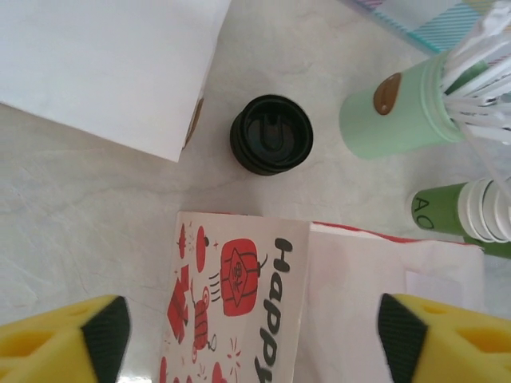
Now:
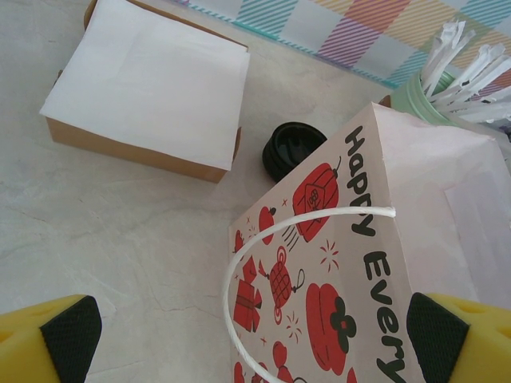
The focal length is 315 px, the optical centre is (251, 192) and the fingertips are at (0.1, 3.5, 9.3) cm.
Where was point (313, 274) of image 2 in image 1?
[221, 355]
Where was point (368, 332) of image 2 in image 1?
out of view
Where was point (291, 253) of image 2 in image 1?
[212, 305]
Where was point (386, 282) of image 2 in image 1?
out of view
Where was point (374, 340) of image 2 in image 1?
out of view
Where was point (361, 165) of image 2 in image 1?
[279, 298]
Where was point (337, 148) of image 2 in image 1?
[266, 240]
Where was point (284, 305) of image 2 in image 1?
[200, 350]
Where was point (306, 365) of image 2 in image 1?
out of view
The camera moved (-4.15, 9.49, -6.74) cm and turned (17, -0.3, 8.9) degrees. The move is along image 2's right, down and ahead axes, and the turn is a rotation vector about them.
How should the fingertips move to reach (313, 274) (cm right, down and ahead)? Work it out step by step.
In image 1: (221, 355)
Lens distortion: small
Without the rotation = (221, 355) rotated by (-17, 0.3, -8.9) degrees = (256, 503)
Shift in y = 503 - 274 = 229 px
Pixels from centre = 503 - 192 = 311 px
Depth = (focal length · move down - pixels from centre · move ahead) / shift = (315 · 9.49 - 311 · (-6.74)) / 229 = (2989.35 - (-2096.14)) / 229 = 5085.49 / 229 = 22.2 cm
Right of the camera = (x - centre x) · depth / focal length = (313 - 251) · 22.2 / 315 = 4.4 cm
Down from the camera = (y - centre y) · depth / focal length = (274 - 192) · 22.2 / 315 = 5.8 cm
From the fingertips = (right, down, depth) - fingertips = (4.4, 5.8, 22.2) - (0.1, 3.5, 9.3) = (4.3, 2.3, 12.9) cm
Between the fingers? no
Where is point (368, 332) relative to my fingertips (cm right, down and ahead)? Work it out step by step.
In image 1: out of view, so can't triangulate
Depth by eye ≈ 16.6 cm
Right of the camera ≈ 6.3 cm
Down from the camera ≈ 7.5 cm
From the fingertips = (right, down, depth) - fingertips = (6.3, 7.5, 16.6) - (0.1, 3.5, 9.3) = (6.2, 4.0, 7.3) cm
Between the fingers? no
